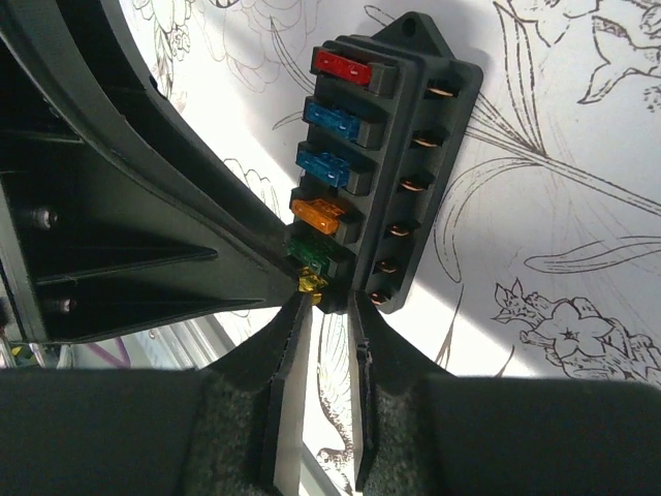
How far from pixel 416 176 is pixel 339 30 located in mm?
69

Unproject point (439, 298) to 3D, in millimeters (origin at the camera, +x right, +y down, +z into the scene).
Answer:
(40, 18, 152)

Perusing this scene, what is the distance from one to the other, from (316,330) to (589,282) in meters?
0.131

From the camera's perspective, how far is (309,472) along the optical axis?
255 mm

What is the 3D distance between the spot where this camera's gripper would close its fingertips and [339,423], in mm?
101

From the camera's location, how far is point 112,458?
1.18 inches

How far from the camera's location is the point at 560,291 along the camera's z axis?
4.76 inches

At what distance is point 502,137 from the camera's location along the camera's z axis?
0.122m

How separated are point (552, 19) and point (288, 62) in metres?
0.109

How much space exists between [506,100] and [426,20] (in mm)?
36

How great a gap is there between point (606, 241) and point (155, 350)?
0.397 meters

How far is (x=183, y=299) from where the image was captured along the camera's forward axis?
140 millimetres

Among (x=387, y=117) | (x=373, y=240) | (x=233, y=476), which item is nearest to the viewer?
(x=233, y=476)

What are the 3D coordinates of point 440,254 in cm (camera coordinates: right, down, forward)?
(3.9, 0.2, 14.8)

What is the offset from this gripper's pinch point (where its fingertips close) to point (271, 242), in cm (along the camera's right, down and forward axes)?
(-1.9, -2.1, 1.1)

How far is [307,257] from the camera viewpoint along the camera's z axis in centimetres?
14.3

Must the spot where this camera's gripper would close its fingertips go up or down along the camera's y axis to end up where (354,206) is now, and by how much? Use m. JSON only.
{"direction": "up", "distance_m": 0.032}

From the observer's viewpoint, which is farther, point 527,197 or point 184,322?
point 184,322

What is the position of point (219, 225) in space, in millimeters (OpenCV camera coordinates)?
(-35, -8, 126)

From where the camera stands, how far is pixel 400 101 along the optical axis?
0.369ft

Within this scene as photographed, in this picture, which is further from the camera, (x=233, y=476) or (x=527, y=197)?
(x=527, y=197)

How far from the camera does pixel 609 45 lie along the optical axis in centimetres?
9.9

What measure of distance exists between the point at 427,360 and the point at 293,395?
29 millimetres

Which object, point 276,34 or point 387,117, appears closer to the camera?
point 387,117

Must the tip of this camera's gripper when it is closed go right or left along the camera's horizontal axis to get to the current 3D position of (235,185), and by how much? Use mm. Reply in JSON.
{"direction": "left", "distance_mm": 31}

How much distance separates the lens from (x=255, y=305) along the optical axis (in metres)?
0.147

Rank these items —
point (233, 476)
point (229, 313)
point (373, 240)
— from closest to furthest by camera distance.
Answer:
point (233, 476)
point (373, 240)
point (229, 313)
